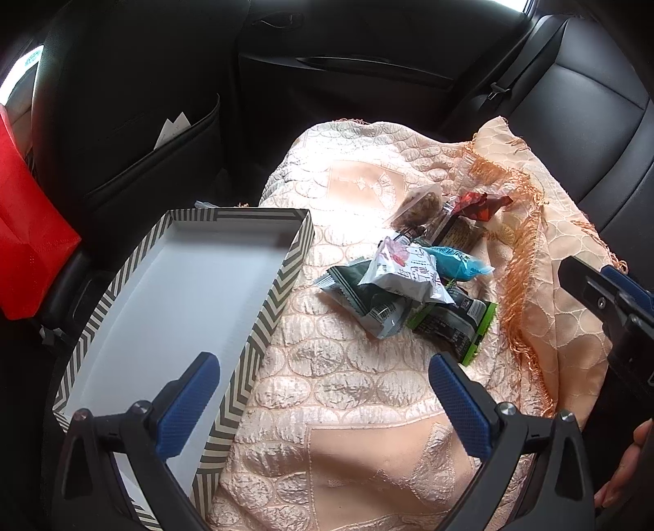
Input: How far into the scene is the surface at (354, 232), counting from the camera? A rough figure will do. Use a full sentence.
Output: In camera coordinates, the surface at (354, 232) has a depth of 276 mm.
Input: Distance of the surface at (398, 126) from the lens? A rough figure will do. Use a full sentence.
Output: The depth of the surface at (398, 126) is 453 mm.
Input: Give me the depth of the surface at (314, 467). A rough figure will do. Use a full sentence.
Output: From the lens, the surface at (314, 467) is about 137 mm away.
Input: Quick one: the surface at (225, 429) nearer the lens than the surface at (220, 80)? True or false?
Output: true
Input: distance camera the surface at (292, 105)
A rough figure will do. Use a full sentence.
Output: Along the camera's viewing axis, the surface at (292, 105) is 564 mm out.
Input: What is the distance between the camera and the surface at (231, 186)? A rough figure will do. Use a full sentence.
Output: The estimated depth of the surface at (231, 186) from the camera is 714 mm.
Input: Using depth, how far is the surface at (292, 105) from the surface at (354, 232)? A rough figure will do. Use a full sentence.
Output: The vector from the surface at (292, 105) to the surface at (354, 232) has a length of 528 mm.
